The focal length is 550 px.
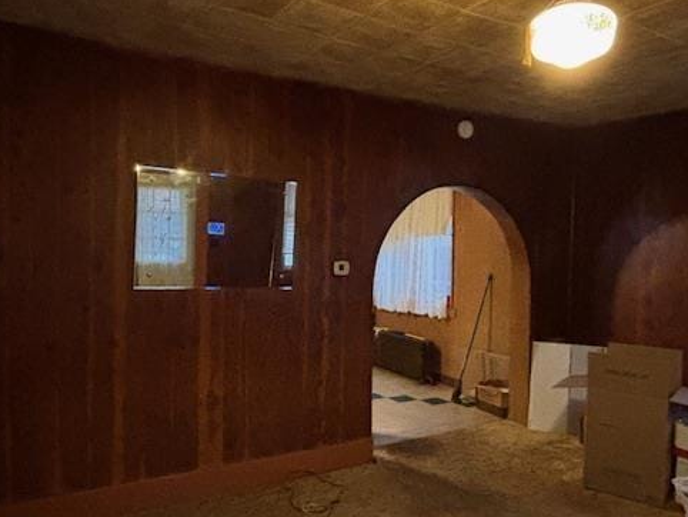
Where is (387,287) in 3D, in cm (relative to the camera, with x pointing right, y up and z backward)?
(54, -36, -679)

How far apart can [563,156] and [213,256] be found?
2.98 meters

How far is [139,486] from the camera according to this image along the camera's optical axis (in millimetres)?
2991

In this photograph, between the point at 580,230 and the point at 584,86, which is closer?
the point at 584,86

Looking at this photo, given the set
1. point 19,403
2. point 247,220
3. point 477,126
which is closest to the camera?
point 19,403

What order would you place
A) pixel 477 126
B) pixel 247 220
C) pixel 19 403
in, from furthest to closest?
pixel 477 126 > pixel 247 220 > pixel 19 403

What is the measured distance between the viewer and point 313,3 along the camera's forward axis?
232 cm

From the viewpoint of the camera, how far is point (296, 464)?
3.41m

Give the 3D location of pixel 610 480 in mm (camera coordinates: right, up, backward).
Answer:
(1559, -1299, -3148)

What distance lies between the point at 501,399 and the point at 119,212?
3.34m

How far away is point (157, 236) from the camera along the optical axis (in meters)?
3.05

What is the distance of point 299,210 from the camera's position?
3431 millimetres

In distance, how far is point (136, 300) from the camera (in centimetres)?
299

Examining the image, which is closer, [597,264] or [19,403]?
[19,403]

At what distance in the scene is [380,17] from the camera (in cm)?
243

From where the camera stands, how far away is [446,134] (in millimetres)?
3945

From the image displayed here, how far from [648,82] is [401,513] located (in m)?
2.85

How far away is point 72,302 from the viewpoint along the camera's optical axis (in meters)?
2.84

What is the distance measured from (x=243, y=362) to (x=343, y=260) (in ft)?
2.91

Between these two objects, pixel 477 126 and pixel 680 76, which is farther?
pixel 477 126

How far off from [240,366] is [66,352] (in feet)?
2.99

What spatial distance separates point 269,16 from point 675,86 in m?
2.46

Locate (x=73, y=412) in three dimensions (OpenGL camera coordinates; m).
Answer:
(-1.36, -0.77, -2.85)
